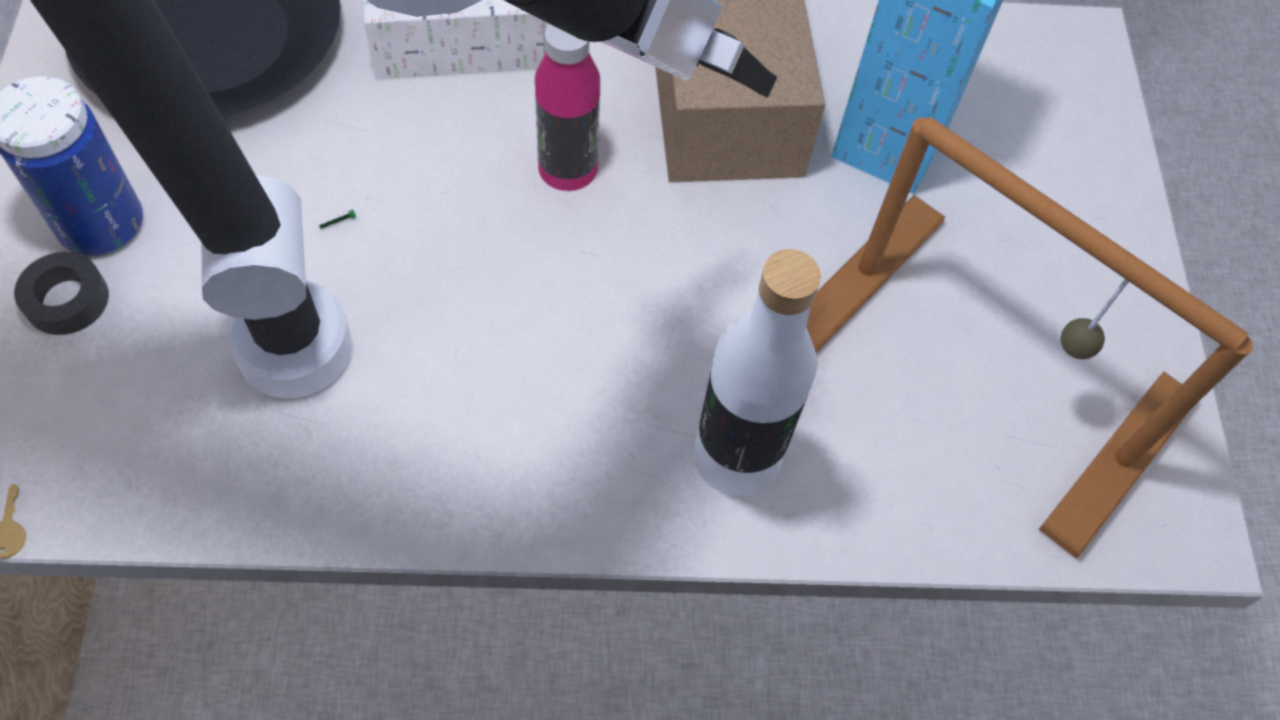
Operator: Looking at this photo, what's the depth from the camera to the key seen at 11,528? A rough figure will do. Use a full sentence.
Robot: The key seen at 11,528 sits 766 mm from the camera.
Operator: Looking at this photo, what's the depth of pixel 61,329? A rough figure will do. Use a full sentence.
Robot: Pixel 61,329 sits 831 mm from the camera.
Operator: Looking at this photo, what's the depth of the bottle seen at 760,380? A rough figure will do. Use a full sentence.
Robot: The bottle seen at 760,380 sits 673 mm from the camera.
